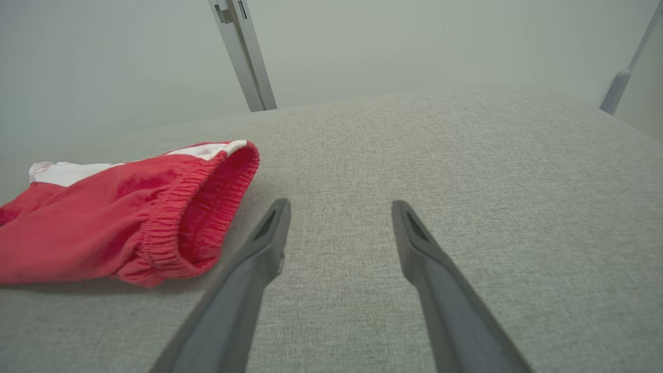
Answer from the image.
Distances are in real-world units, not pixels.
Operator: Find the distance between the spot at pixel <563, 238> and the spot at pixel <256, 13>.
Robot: Approx. 0.654 m.
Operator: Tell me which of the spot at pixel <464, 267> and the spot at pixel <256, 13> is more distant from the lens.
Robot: The spot at pixel <256, 13>.
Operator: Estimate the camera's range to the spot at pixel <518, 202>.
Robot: Approx. 0.186 m.
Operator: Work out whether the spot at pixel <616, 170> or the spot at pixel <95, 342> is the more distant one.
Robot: The spot at pixel <616, 170>.
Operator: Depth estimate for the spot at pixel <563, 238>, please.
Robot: Approx. 0.161 m.
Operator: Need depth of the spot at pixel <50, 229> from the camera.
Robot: Approx. 0.171 m.
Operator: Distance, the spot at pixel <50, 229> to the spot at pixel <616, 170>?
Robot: Approx. 0.434 m.
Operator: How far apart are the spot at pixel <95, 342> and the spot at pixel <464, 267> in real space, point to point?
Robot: Approx. 0.233 m.
